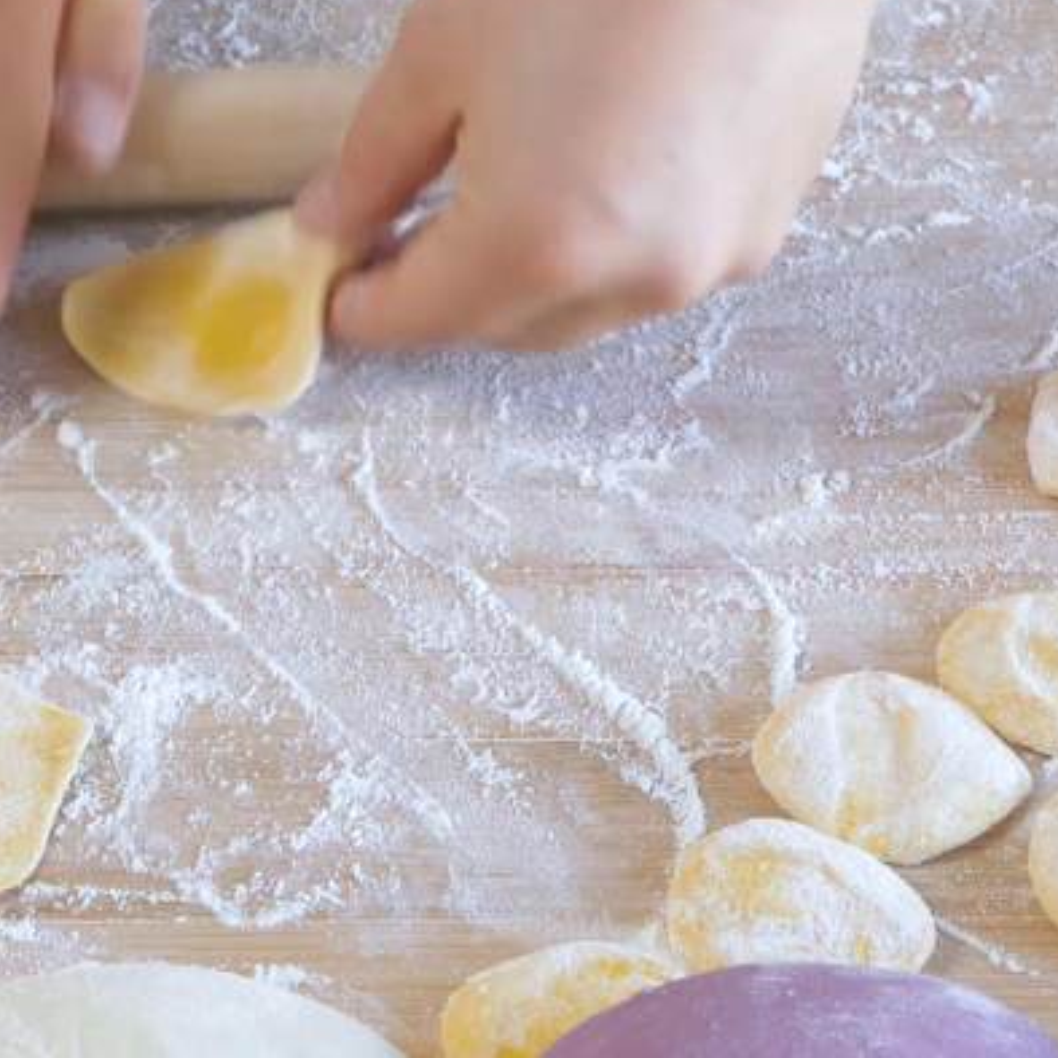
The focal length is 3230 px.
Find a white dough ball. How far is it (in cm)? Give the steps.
Location: (887, 766)
Edges: (755, 737), (1024, 796)
Size in pixels = sqrt((1024 - 755)**2 + (796 - 737)**2) = 275 px
Physical size ~ 5.0 cm
Distance from the camera = focal length * physical size / size in pixels = 3230 * 5.0 / 275 = 58.7 cm
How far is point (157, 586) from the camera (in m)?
0.624
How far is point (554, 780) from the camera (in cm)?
59.4
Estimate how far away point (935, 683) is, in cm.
60.7
